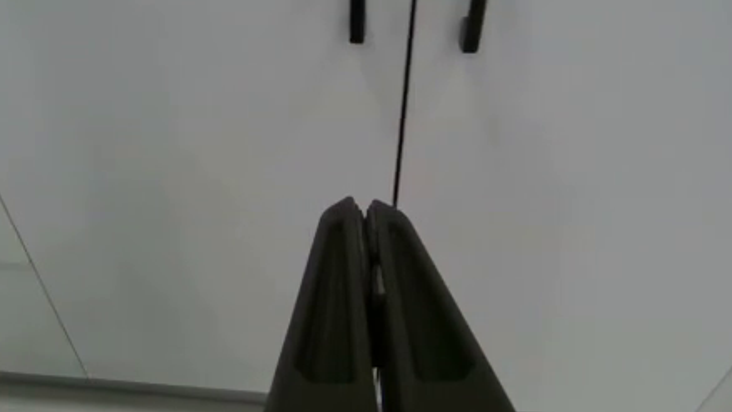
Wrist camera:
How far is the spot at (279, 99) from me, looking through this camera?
around 45.0 cm

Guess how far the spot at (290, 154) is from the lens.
around 48.3 cm

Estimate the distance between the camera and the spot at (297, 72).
around 43.5 cm

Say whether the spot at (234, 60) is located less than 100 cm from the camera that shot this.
yes

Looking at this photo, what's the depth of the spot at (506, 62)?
around 42.2 cm

